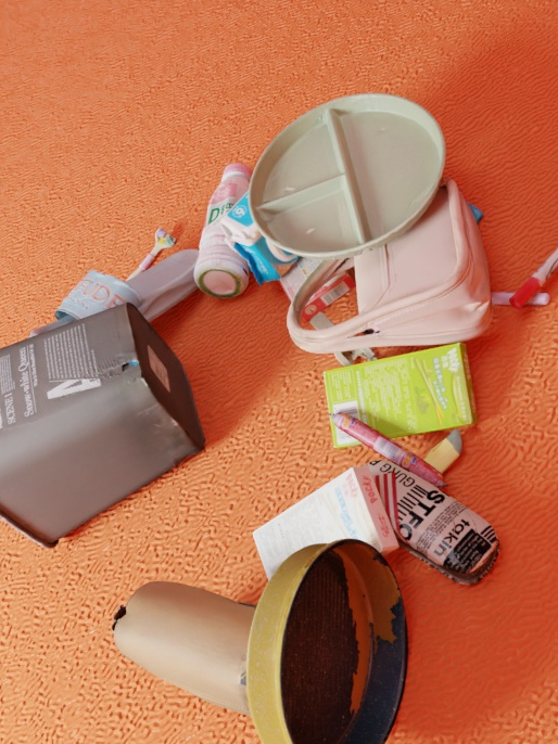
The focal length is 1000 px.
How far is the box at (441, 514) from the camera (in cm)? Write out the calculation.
Opposite edges: (367, 467), (498, 554)
True size ≈ 15.2 cm
Size in the image = √((498 − 367)² + (554 − 467)²) = 157 px
Distance = focal length × true size ÷ size in the image = 1000 × 15.2 ÷ 157 = 96.8 cm
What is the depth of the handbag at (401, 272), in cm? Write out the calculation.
Opposite edges: (295, 345), (478, 224)
True size ≈ 23.7 cm
Size in the image = √((478 − 295)² + (345 − 224)²) = 219 px
Distance = focal length × true size ÷ size in the image = 1000 × 23.7 ÷ 219 = 108.2 cm
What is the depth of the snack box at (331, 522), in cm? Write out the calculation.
Opposite edges: (259, 554), (383, 504)
True size ≈ 12.9 cm
Size in the image = √((383 − 259)² + (554 − 504)²) = 134 px
Distance = focal length × true size ÷ size in the image = 1000 × 12.9 ÷ 134 = 96.3 cm
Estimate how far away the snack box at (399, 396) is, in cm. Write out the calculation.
Opposite edges: (328, 408), (471, 382)
True size ≈ 15.2 cm
Size in the image = √((471 − 328)² + (408 − 382)²) = 145 px
Distance = focal length × true size ÷ size in the image = 1000 × 15.2 ÷ 145 = 104.8 cm
